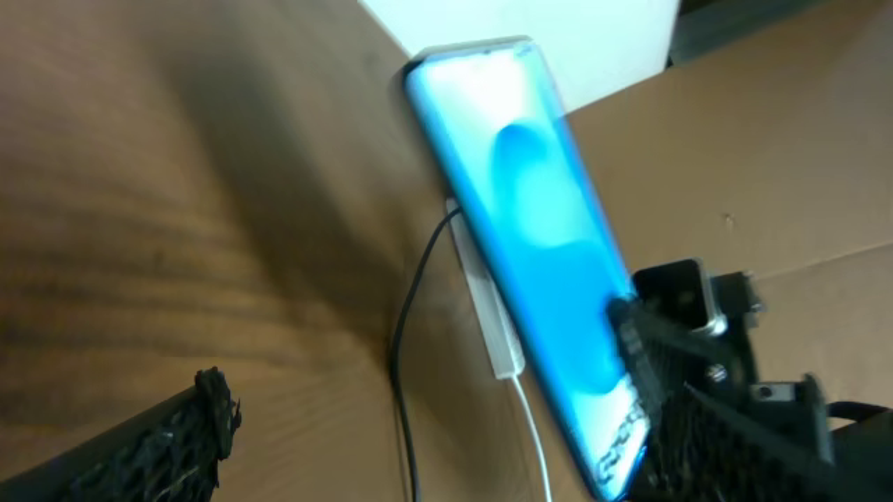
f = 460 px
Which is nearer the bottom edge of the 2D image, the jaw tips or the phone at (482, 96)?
the jaw tips

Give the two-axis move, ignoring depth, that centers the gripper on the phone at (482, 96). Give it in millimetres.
11 millimeters right, 53 millimeters up

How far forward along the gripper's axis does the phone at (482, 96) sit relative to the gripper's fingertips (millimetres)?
~79 millimeters

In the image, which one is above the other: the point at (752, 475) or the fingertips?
the fingertips

